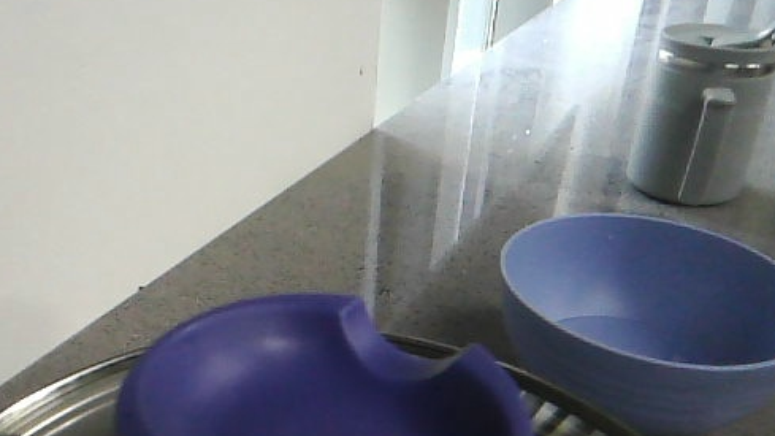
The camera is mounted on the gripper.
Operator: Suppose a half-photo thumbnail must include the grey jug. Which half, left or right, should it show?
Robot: right
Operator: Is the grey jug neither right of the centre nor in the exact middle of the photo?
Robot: no
